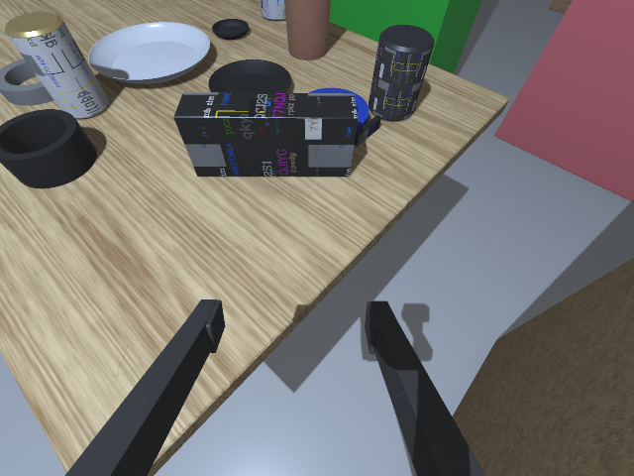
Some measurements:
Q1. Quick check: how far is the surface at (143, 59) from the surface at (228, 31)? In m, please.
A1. 0.182m

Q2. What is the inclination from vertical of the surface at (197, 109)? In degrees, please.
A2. 90°

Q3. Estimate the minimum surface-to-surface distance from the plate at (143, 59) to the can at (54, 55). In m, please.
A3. 0.021m

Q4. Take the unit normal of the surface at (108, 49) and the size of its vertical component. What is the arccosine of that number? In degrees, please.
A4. 37°

